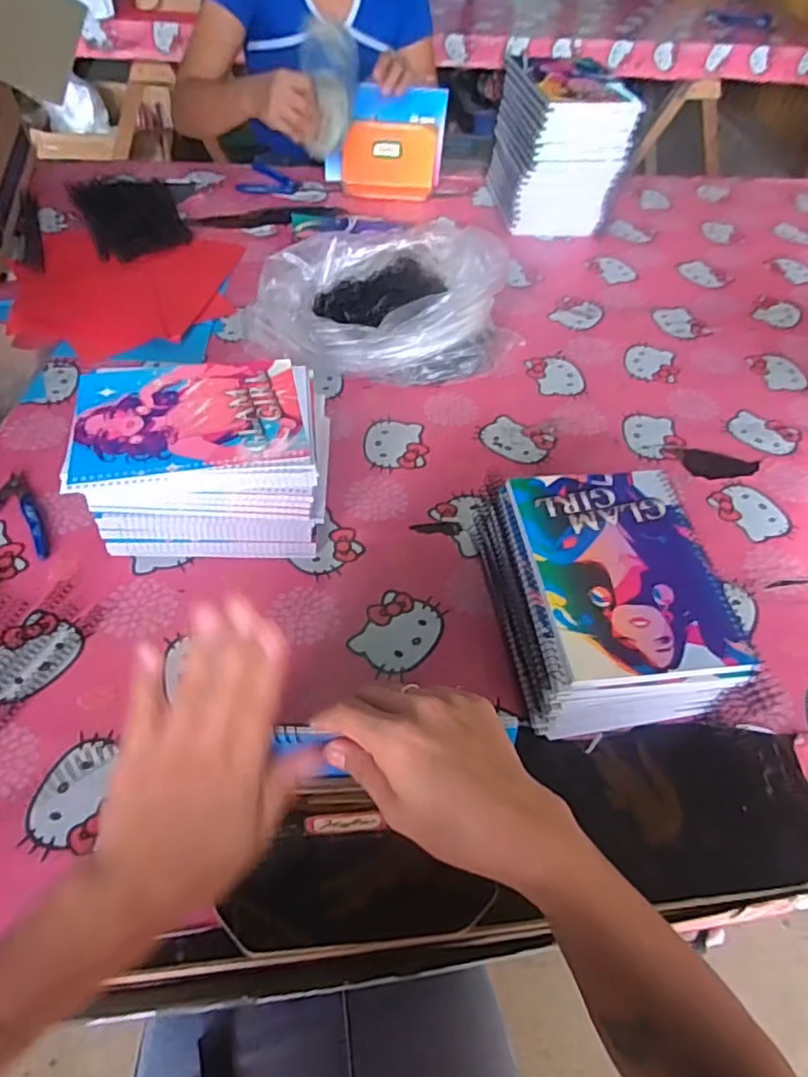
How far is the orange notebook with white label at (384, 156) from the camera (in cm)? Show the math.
Opposite edges: (341, 161), (440, 161)
Real size ≈ 17.0 cm
Size in the image = 440 − 341 = 99 px
Focal length ≈ 630 px
Depth = focal length × real size ÷ size in the image = 630 × 17.0 ÷ 99 = 108.2 cm
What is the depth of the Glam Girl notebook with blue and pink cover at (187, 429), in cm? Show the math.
Opposite edges: (69, 435), (315, 424)
Real size ≈ 22.1 cm
Size in the image = √((315 − 69)² + (435 − 424)²) = 246 px
Depth = focal length × real size ÷ size in the image = 630 × 22.1 ÷ 246 = 56.6 cm
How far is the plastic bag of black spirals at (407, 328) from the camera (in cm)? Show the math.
Opposite edges: (246, 313), (494, 346)
Real size ≈ 31.7 cm
Size in the image = √((494 − 246)² + (346 − 313)²) = 250 px
Depth = focal length × real size ÷ size in the image = 630 × 31.7 ÷ 250 = 79.9 cm
